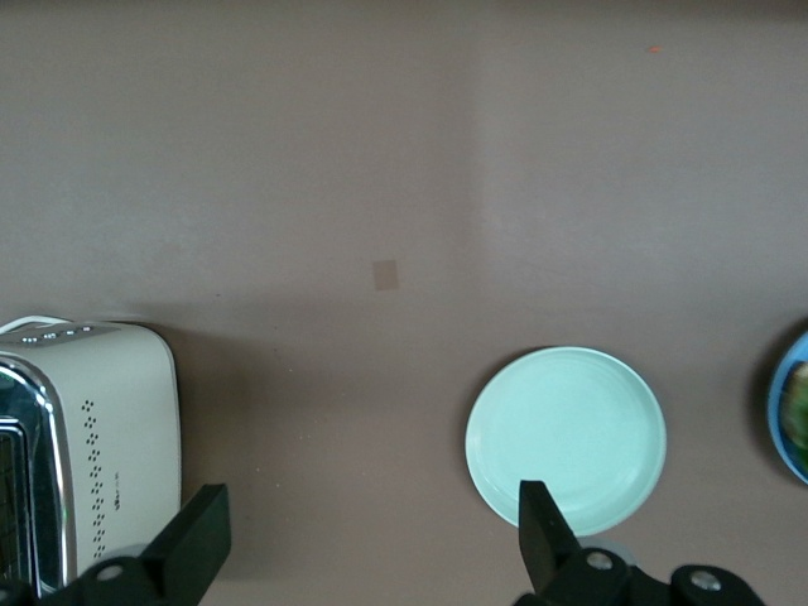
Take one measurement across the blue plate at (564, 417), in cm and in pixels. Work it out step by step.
Real size ≈ 19.8 cm
Edges: (469, 423), (665, 455)
Apparent size = √((665 - 469)² + (455 - 423)²) = 199 px
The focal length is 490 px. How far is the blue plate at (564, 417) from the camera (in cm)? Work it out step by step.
Distance = focal length · real size / apparent size = 490 · 19.8 / 199 = 48.8 cm
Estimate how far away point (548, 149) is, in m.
0.48
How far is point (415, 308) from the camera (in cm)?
50.2
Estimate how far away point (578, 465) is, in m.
0.51
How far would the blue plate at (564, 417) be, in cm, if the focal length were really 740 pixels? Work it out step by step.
Distance = focal length · real size / apparent size = 740 · 19.8 / 199 = 73.6 cm
